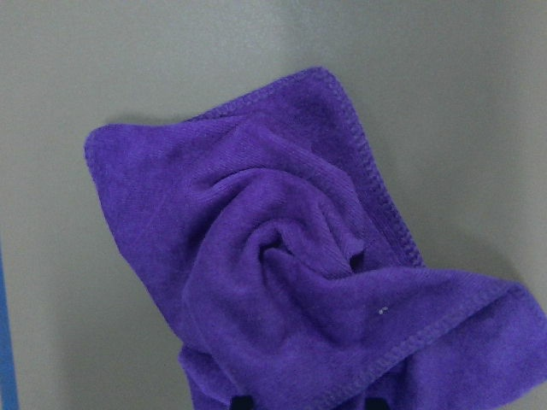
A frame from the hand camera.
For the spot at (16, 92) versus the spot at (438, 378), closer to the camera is the spot at (438, 378).
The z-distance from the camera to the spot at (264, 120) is 17.9 centimeters.
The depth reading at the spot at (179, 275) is 18.1 centimeters.
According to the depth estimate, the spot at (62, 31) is 19.7 centimeters from the camera.
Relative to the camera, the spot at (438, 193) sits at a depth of 18.6 centimeters.
